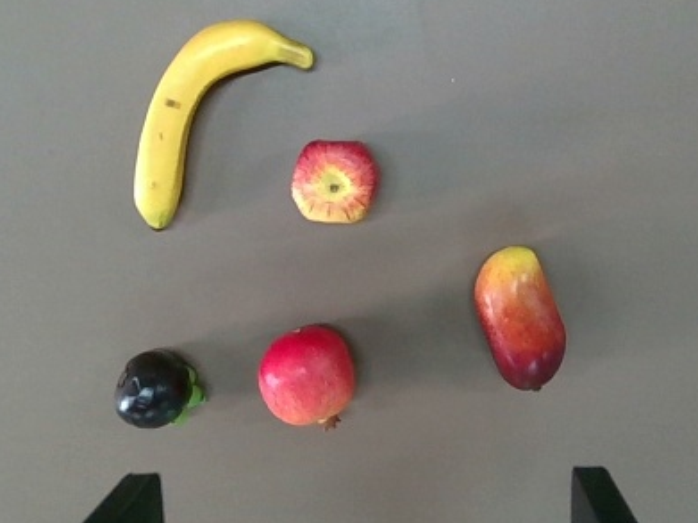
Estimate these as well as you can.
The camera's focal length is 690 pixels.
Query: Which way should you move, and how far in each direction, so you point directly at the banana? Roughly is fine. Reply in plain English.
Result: It needs 13 cm left and 16 cm up.
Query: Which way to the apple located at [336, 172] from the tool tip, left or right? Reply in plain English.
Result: Going by the photo, left.
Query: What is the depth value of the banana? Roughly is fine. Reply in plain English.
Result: Looks like 52 cm.
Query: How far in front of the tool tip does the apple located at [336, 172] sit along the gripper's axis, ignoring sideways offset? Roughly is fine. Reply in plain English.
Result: Estimated 35 cm.
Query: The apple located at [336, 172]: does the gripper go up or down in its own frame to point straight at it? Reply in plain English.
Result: Move the gripper up.
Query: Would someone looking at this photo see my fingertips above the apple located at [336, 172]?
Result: No.
